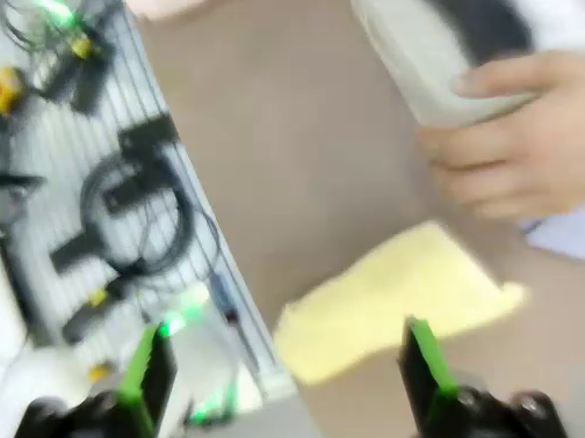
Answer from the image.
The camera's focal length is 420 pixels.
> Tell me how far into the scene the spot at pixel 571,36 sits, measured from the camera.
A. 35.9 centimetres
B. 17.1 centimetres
A.
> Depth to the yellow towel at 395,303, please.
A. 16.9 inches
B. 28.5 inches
A.
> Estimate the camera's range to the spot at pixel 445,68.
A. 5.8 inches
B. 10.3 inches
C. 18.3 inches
C.
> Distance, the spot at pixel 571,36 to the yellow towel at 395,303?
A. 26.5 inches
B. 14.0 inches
B.
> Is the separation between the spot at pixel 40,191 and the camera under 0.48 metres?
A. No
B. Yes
A.
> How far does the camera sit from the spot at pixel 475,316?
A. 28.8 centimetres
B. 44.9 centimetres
B.
